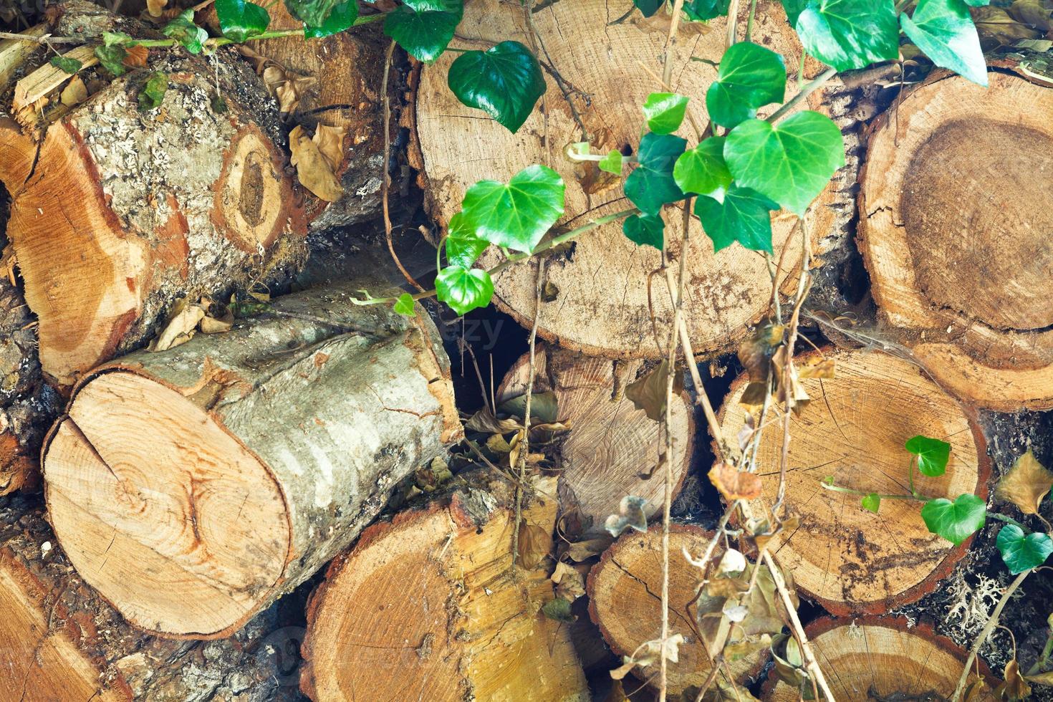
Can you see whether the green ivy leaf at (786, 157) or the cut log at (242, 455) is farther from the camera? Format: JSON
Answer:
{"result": "cut log"}
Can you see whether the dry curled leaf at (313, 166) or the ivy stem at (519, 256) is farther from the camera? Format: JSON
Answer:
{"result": "dry curled leaf"}
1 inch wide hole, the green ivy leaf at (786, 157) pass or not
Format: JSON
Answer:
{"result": false}
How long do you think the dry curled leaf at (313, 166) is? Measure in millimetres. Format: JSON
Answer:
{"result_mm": 52}
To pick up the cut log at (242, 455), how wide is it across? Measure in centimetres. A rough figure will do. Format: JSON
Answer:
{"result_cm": 15}
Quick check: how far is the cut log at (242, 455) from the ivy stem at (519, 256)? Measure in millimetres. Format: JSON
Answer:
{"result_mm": 181}
